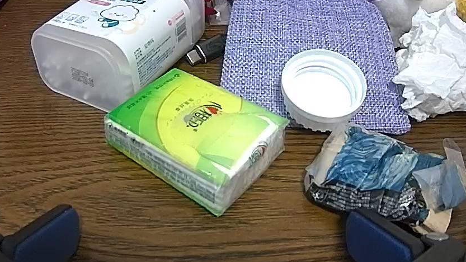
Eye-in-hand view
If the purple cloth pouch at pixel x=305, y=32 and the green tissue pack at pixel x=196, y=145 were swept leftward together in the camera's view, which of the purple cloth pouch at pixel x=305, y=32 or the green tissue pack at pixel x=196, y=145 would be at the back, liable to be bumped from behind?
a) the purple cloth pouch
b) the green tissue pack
a
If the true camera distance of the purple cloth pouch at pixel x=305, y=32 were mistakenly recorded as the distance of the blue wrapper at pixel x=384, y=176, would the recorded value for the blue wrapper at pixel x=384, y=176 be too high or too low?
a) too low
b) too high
b
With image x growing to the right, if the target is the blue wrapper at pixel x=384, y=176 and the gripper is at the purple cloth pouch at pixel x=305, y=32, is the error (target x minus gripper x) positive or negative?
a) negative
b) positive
b
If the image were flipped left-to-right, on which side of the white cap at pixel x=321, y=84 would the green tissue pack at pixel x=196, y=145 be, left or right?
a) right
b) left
a
